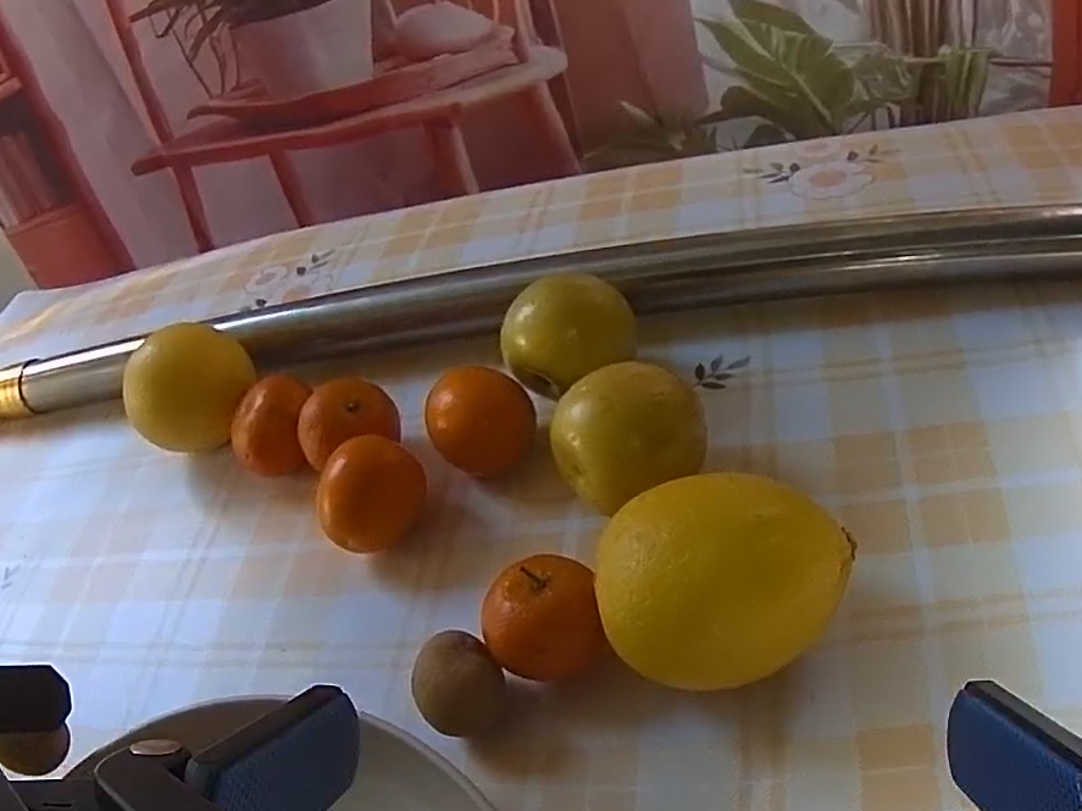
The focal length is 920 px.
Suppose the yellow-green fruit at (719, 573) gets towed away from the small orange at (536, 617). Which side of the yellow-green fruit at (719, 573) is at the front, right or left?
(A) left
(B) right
B
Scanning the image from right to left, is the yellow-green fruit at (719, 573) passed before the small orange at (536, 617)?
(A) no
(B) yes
B
